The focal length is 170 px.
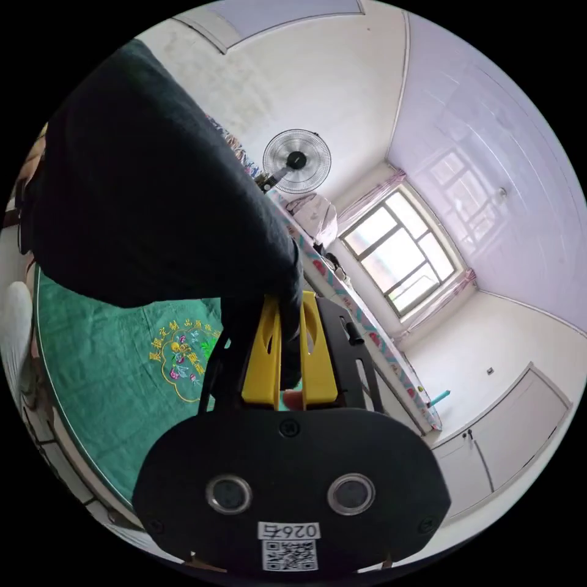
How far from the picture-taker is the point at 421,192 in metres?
2.205

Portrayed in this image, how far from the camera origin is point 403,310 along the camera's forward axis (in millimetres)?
2832

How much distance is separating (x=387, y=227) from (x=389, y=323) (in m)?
1.723

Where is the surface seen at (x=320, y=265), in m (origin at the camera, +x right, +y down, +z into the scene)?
(0.202, -0.245, 1.298)

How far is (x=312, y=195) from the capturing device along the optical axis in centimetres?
213.6

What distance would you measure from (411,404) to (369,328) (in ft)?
3.277

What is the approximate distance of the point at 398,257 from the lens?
272.4 cm

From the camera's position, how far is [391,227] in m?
2.655

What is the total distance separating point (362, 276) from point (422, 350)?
5.556 feet

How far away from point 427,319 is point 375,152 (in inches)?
114.05

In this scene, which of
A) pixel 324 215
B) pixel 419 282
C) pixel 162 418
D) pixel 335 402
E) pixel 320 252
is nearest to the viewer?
pixel 335 402

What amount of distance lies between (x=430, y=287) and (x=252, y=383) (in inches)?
142.58

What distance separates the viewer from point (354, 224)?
9.241 ft

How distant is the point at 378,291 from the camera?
2787 mm

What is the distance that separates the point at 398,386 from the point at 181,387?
1.666 metres

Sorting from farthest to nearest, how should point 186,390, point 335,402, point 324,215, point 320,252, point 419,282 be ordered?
1. point 419,282
2. point 324,215
3. point 320,252
4. point 186,390
5. point 335,402

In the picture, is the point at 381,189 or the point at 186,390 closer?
the point at 186,390

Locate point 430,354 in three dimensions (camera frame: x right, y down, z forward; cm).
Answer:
(220.0, 93.6, 216.0)

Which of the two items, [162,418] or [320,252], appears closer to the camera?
[162,418]

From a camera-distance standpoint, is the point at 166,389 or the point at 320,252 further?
the point at 320,252

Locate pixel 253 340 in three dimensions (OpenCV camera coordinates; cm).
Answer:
(-2.0, 2.2, 8.2)

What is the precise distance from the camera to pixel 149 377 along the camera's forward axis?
25.5 cm

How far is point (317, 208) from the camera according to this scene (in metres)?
2.085
